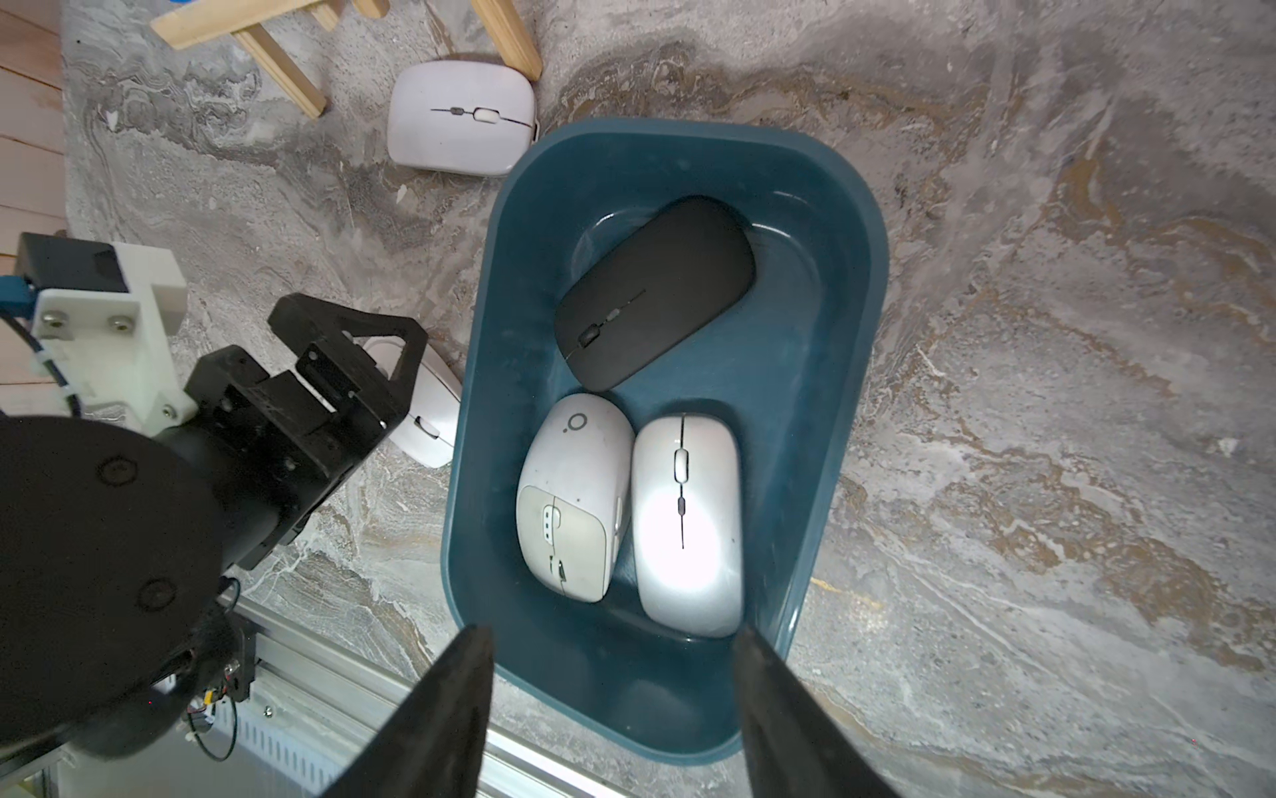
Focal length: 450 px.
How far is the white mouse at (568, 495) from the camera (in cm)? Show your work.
Physical span: about 6.1 cm
Endpoints: (517, 489), (626, 502)
Apparent span = sqrt((626 - 517)^2 + (502 - 489)^2) = 110 px
Depth = focal length * physical span / apparent span = 450 * 6.1 / 110 = 25.0 cm
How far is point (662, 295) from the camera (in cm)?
22.6
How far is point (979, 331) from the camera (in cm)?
19.7
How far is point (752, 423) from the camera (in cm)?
23.5
